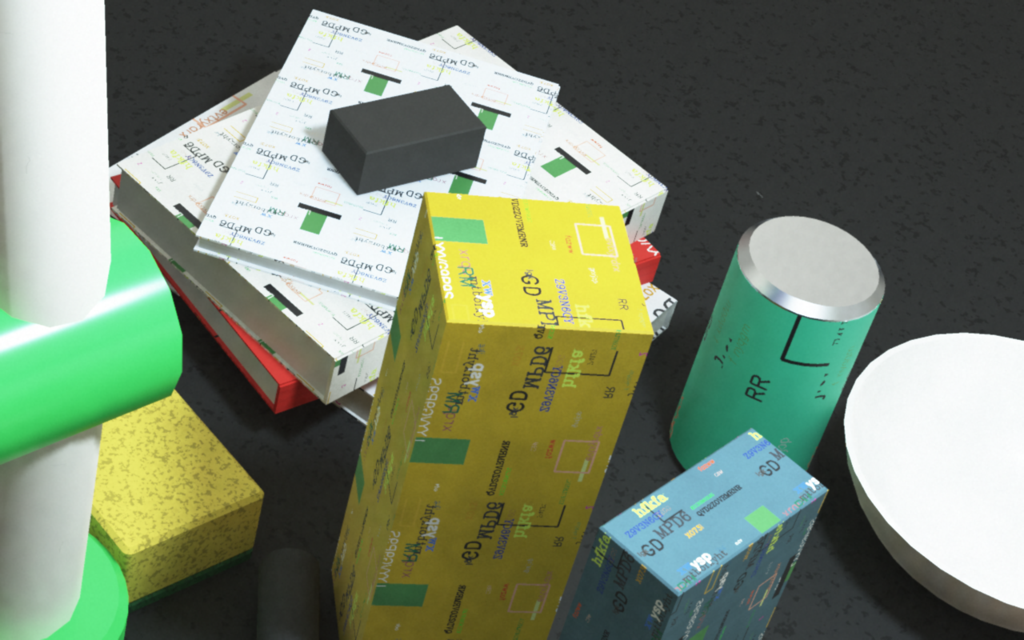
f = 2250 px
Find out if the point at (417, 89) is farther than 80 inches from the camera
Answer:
No.
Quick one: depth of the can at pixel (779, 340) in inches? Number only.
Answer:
38
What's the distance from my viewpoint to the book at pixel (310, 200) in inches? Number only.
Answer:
39
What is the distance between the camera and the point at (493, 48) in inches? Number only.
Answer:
49
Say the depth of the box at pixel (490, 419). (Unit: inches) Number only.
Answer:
31
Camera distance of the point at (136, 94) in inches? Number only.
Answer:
45
